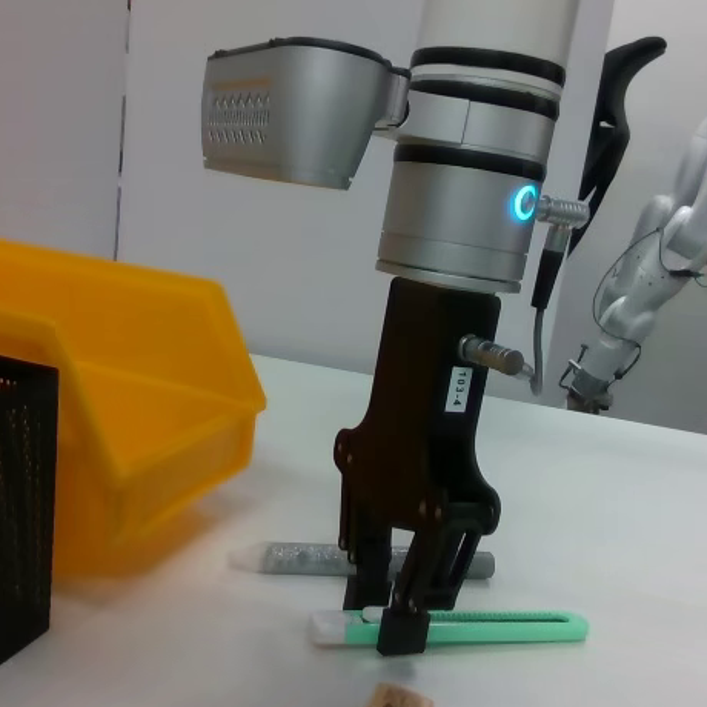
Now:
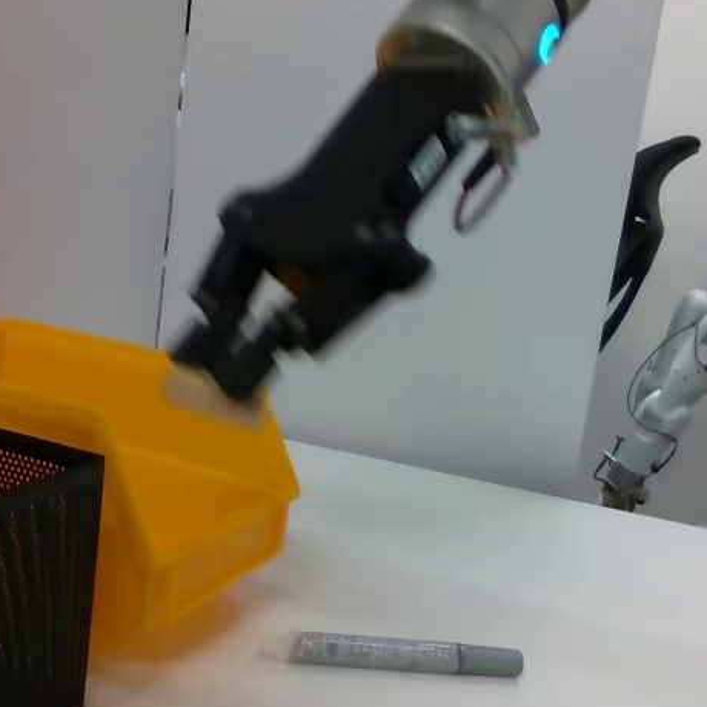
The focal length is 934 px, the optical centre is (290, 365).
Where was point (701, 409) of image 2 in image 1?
[665, 314]
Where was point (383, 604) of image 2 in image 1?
hidden
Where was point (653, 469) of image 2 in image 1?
[617, 376]
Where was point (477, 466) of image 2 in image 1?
hidden
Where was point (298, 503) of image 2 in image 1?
[264, 415]
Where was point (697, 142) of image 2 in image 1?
[663, 43]
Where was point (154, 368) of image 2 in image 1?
[113, 280]
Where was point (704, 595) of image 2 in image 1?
[671, 494]
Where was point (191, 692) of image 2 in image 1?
[160, 606]
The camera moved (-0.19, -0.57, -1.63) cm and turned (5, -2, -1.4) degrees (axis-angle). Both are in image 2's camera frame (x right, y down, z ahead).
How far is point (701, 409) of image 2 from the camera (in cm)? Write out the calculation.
Match in image 1: (665, 314)
Lens distortion: small
Corrected for the turn = (665, 314) rotated by (-5, 2, 1.4) degrees = (703, 405)
Parallax in y = 405 - 409 = -4 px, too small to triangulate
Depth by eye ~ 233.3 cm
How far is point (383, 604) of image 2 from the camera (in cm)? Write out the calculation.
Match in image 1: hidden, so can't triangulate
Depth by eye ~ 52.9 cm
